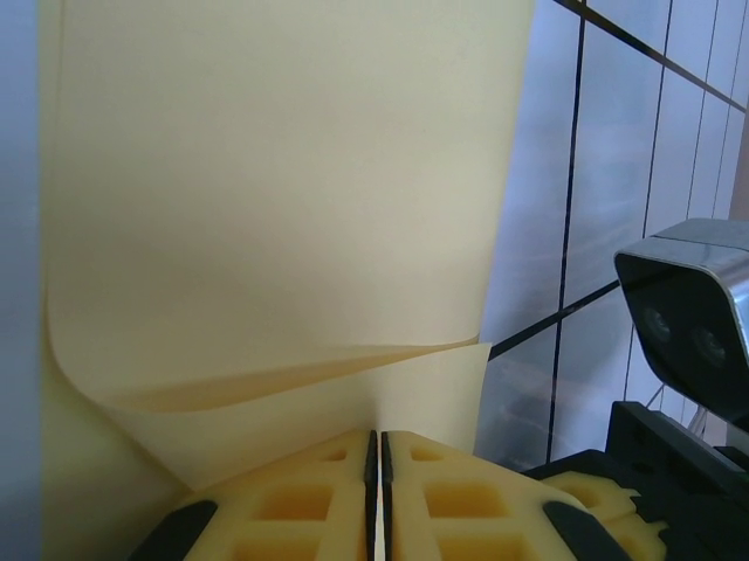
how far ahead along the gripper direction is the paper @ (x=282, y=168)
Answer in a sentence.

It's 0.5 centimeters.

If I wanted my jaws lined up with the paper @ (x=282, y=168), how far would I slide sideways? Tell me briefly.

From here, 1.6 centimeters to the left.

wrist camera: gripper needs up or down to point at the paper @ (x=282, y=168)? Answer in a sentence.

The gripper should go up.

